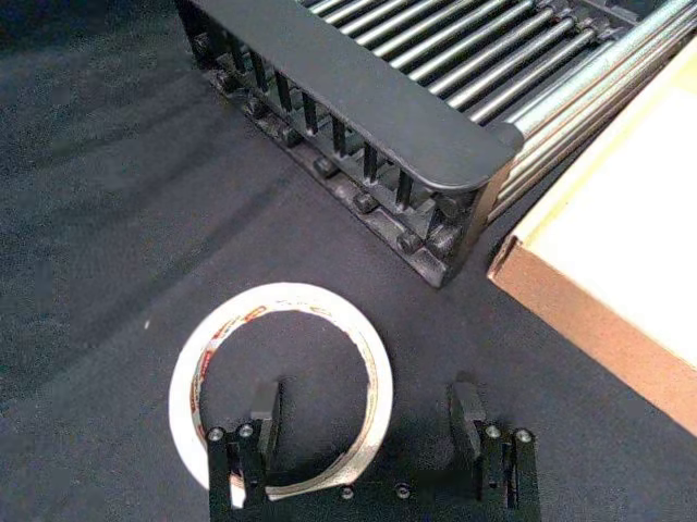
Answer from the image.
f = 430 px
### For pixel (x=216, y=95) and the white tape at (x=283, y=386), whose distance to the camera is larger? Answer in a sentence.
Of pixel (x=216, y=95) and the white tape at (x=283, y=386), the more remote from the camera is pixel (x=216, y=95).

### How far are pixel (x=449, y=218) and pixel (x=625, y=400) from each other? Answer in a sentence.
The 3D distance between pixel (x=449, y=218) and pixel (x=625, y=400) comes to 0.109 m.

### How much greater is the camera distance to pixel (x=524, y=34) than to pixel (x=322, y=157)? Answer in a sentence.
Compared with pixel (x=322, y=157), pixel (x=524, y=34) is farther from the lens by 0.051 m.

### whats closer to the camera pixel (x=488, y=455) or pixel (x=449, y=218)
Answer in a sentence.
Of the two, pixel (x=488, y=455) and pixel (x=449, y=218), the one nearest the camera is pixel (x=488, y=455).

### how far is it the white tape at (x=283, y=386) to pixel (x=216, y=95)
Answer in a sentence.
The 3D distance between the white tape at (x=283, y=386) and pixel (x=216, y=95) comes to 0.199 m.

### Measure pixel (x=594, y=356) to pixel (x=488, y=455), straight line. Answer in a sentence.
The straight-line distance between pixel (x=594, y=356) and pixel (x=488, y=455) is 0.076 m.

